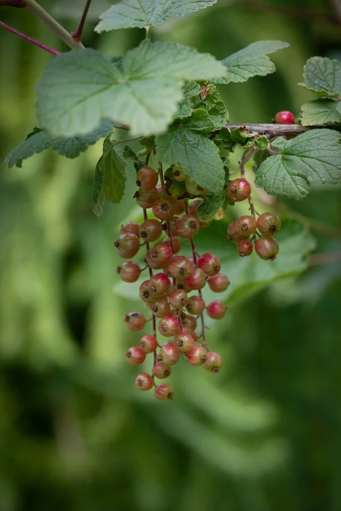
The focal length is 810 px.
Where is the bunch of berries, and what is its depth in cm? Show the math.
Position in the image: (169, 284)
Edges: (160, 165), (171, 398)
Apparent size = √((171 − 160)² + (398 − 165)²) = 233 px
Real size ≈ 9.1 cm
Distance from the camera = focal length × real size / apparent size = 810 × 9.1 / 233 = 31.6 cm
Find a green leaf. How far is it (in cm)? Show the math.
Position in the image: (119, 87)
Edges: (37, 104), (225, 68)
Apparent size = √((225 − 37)² + (104 − 68)²) = 191 px
Real size ≈ 6.3 cm
Distance from the camera = focal length × real size / apparent size = 810 × 6.3 / 191 = 26.7 cm
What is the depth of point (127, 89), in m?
0.267
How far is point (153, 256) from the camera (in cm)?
31.1
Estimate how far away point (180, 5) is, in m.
0.318
